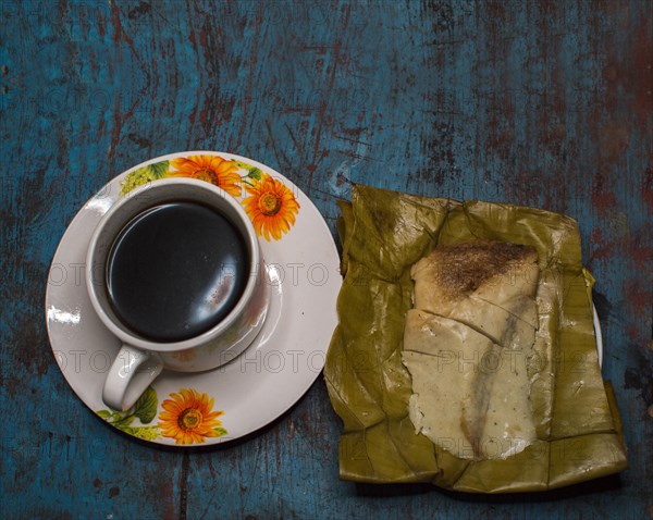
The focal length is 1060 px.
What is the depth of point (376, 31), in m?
0.602
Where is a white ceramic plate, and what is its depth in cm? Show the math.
Location: (246, 373)
Endpoints: (68, 380), (337, 256)
Size in the image = √((337 − 68)² + (380 − 256)²) = 296 px
True size ≈ 14.4 cm
Depth = focal length × true size ÷ size in the image = 1060 × 14.4 ÷ 296 = 51.6 cm
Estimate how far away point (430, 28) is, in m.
0.602
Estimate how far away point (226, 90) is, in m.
0.593
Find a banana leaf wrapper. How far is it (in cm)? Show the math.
Location: (387, 381)
Endpoints: (340, 205), (586, 479)
Size in the image = √((586 − 340)² + (479 − 205)²) = 368 px
True size ≈ 19.0 cm
Depth = focal length × true size ÷ size in the image = 1060 × 19.0 ÷ 368 = 54.7 cm
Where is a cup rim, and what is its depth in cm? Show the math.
Location: (216, 327)
Endpoints: (102, 321), (248, 219)
Size in the image = √((248 − 102)² + (321 − 219)²) = 178 px
True size ≈ 7.9 cm
Depth = focal length × true size ÷ size in the image = 1060 × 7.9 ÷ 178 = 47.0 cm
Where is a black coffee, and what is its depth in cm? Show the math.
Location: (176, 271)
Endpoints: (119, 317), (233, 226)
Size in the image = √((233 − 119)² + (317 − 226)²) = 146 px
True size ≈ 6.8 cm
Depth = focal length × true size ÷ size in the image = 1060 × 6.8 ÷ 146 = 49.4 cm
